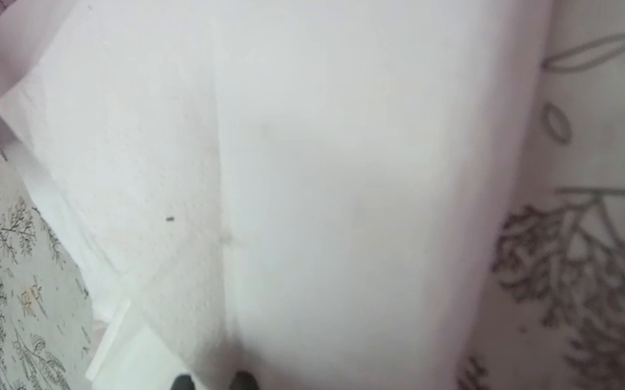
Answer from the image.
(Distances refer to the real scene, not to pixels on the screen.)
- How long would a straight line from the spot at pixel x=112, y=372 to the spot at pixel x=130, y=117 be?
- ~85 millimeters
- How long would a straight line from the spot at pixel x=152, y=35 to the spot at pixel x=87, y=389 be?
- ~129 millimeters
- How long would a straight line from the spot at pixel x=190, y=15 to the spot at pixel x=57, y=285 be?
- ~125 millimeters
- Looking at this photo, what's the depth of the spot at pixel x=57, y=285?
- About 156 millimeters.
